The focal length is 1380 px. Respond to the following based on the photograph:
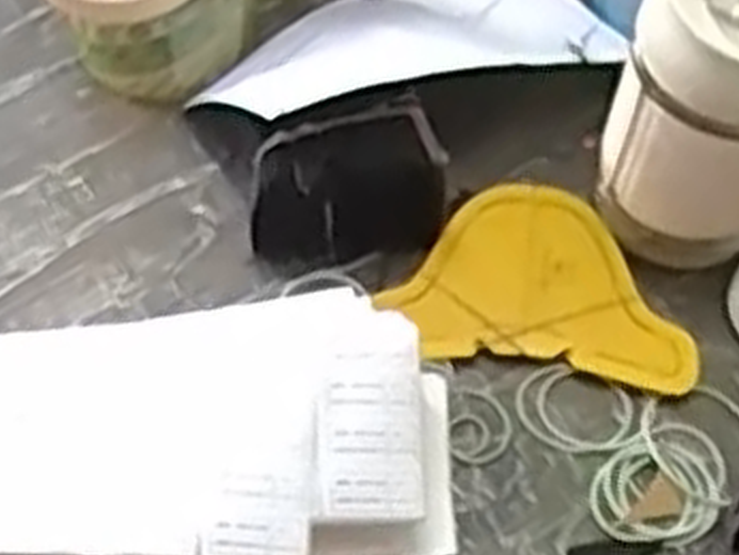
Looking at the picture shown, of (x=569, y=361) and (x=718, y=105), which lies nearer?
(x=718, y=105)

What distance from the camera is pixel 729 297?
62.3 cm

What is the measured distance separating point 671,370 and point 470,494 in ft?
0.334

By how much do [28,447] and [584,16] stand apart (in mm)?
341

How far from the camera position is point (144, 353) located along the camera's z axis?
567 millimetres

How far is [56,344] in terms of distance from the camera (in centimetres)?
57.0

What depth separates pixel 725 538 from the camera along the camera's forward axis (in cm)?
57.8

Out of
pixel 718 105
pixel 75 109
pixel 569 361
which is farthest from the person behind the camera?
pixel 75 109

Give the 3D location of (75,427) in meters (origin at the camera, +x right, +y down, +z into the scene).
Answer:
(-0.118, 0.061, 0.547)

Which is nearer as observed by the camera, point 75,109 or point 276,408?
point 276,408

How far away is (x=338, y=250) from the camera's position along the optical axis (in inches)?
24.92

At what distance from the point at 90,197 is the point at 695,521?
31.0 centimetres

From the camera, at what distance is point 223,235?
647 mm

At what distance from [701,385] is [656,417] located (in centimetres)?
2.4

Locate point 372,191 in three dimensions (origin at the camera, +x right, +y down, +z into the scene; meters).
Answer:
(0.001, -0.038, 0.612)

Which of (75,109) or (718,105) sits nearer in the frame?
(718,105)

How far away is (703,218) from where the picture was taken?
0.609 meters

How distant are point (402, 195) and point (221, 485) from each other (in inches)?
6.23

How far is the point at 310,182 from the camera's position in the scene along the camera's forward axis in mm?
603

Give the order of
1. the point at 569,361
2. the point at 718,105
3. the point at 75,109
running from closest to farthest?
1. the point at 718,105
2. the point at 569,361
3. the point at 75,109

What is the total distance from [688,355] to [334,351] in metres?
0.158

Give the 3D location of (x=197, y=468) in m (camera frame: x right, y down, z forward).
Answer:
(-0.067, 0.075, 0.537)

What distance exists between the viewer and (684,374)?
0.608m
